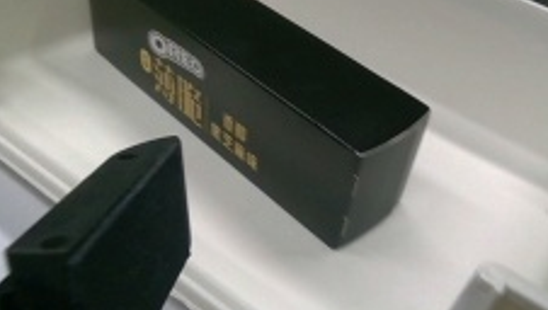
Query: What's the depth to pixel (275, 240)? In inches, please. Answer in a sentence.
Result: The camera is 8.8 in from pixel (275, 240).
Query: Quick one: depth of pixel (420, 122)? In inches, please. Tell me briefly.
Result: Around 8.1 in.
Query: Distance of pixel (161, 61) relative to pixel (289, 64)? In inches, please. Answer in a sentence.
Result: I get 2.8 in.
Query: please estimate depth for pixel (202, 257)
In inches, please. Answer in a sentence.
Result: The depth is 8.4 in.
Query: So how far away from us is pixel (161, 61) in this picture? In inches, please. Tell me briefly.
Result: Roughly 10.2 in from the viewpoint.
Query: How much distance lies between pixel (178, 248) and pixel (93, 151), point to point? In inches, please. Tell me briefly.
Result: Just about 6.7 in.
